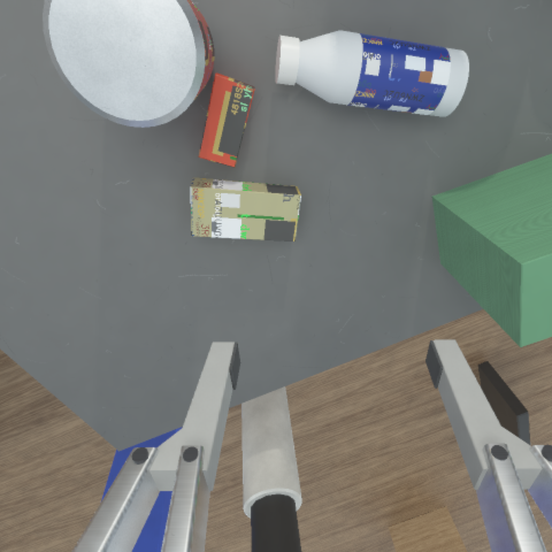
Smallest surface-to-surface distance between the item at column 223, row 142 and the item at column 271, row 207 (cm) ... 1.6
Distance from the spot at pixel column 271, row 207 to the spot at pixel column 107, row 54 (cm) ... 16.3
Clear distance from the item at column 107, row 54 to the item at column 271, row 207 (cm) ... 5.9
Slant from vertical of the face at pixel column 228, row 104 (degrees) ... 90
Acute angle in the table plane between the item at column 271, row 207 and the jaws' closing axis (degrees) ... 9
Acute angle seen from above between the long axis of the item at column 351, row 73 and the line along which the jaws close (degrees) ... 8
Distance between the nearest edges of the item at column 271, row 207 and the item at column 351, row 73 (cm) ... 7.5
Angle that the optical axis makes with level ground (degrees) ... 59
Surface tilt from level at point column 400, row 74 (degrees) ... 6
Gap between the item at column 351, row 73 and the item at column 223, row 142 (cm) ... 1.6
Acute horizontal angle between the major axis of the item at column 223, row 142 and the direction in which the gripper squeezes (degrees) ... 70
